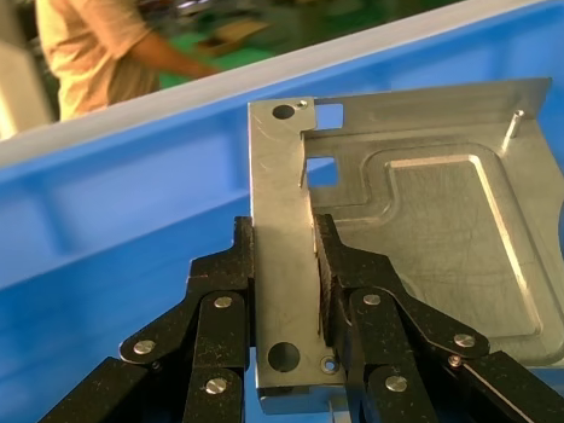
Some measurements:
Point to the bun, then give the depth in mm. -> bun not visible
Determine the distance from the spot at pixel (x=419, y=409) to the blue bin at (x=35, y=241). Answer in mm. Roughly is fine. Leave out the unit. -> 240
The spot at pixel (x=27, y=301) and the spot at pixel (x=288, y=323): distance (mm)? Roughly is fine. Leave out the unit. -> 185
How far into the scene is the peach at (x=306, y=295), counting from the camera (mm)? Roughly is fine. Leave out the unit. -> not in view
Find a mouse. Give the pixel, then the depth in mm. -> not visible
